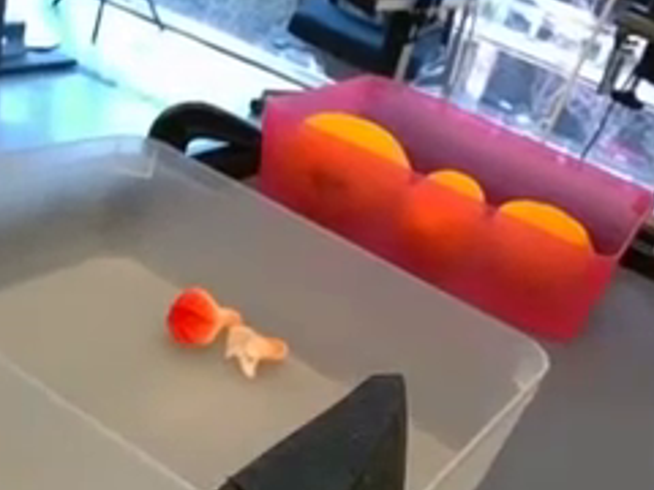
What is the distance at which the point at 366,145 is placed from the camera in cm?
57.6

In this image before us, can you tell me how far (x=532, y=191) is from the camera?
673 millimetres

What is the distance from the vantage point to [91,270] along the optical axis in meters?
0.47

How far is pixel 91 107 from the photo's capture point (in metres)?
3.06

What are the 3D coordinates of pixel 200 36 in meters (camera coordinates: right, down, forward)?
(-0.483, -0.820, 3.603)

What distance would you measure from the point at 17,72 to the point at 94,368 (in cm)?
293.8

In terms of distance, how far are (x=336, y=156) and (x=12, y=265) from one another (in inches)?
8.31

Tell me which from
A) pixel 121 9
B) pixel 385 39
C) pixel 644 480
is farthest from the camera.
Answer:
pixel 121 9

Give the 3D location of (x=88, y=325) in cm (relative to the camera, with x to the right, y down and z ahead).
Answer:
(-10.9, 3.8, 42.9)

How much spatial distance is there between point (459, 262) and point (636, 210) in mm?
186

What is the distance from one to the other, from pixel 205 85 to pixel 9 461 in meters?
3.21

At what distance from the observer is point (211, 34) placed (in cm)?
358.3

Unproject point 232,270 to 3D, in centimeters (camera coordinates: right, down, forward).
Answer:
(-4.6, 1.4, 46.2)

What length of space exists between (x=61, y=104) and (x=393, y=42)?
123.1 centimetres

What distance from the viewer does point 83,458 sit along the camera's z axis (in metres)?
0.28

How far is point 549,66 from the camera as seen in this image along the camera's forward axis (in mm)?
3220

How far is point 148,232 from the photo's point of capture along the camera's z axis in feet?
1.60

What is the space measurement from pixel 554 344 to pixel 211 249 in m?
0.22

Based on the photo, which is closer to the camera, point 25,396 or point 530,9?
point 25,396

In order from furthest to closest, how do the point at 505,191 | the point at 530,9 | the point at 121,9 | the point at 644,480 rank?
the point at 121,9
the point at 530,9
the point at 505,191
the point at 644,480

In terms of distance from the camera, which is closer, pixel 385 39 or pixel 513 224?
pixel 513 224

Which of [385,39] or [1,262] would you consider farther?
[385,39]

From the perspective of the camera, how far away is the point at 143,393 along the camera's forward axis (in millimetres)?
393
